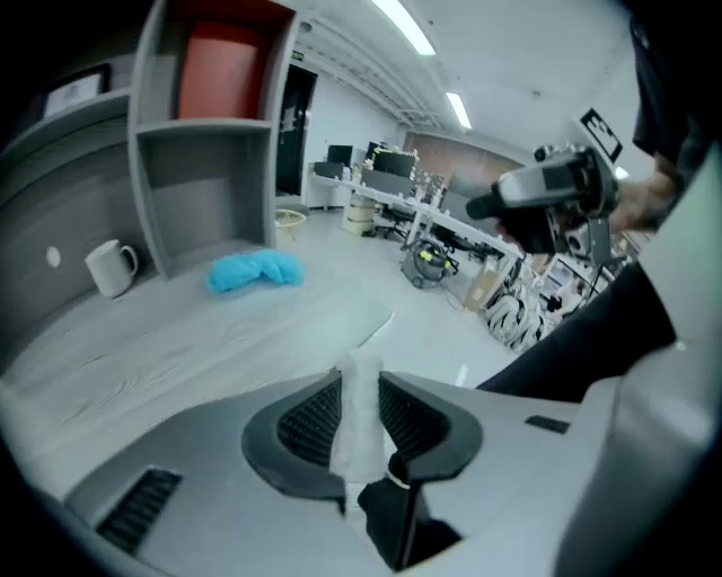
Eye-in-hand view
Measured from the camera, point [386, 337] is 1.2 metres away.
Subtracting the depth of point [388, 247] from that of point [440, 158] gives 1.2 metres.
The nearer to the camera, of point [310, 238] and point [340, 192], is point [310, 238].
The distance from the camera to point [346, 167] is 2.4 metres.
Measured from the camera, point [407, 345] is 1.2 metres away.
